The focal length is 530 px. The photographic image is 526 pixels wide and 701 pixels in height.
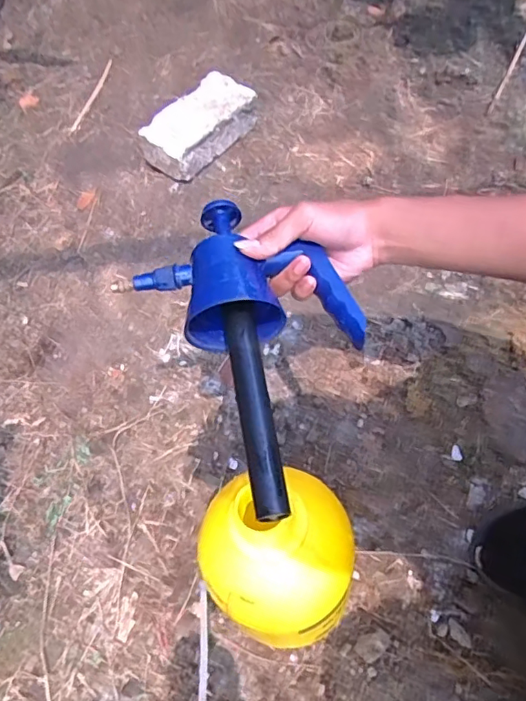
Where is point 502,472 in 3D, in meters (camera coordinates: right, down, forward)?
(0.261, 0.132, 0.574)

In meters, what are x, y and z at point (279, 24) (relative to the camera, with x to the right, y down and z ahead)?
(0.034, -0.687, 1.114)

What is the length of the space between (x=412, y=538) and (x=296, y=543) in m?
0.237

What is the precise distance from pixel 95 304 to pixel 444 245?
0.541 m

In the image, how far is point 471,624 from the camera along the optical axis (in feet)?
1.676

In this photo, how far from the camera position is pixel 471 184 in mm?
815

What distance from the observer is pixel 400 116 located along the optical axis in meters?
0.945

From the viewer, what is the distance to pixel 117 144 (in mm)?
967

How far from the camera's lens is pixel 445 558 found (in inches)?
21.59

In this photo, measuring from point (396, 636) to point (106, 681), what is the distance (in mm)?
294

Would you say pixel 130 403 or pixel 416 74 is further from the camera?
pixel 416 74

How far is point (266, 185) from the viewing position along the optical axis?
87.2 cm

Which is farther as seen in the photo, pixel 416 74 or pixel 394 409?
pixel 416 74

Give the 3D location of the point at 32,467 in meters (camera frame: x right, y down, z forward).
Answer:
(-0.285, 0.145, 0.655)

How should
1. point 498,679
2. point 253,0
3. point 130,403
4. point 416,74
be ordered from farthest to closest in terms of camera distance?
point 253,0 > point 416,74 > point 130,403 > point 498,679

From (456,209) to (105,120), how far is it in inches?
32.88

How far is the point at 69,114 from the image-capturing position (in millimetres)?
1016

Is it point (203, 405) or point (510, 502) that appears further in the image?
point (203, 405)

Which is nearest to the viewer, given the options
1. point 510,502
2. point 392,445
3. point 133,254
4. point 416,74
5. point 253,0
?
point 510,502

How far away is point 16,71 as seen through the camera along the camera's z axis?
110.5cm

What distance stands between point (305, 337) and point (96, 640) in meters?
0.431

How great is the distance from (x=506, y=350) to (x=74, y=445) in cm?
54.8

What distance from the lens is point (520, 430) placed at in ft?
1.947
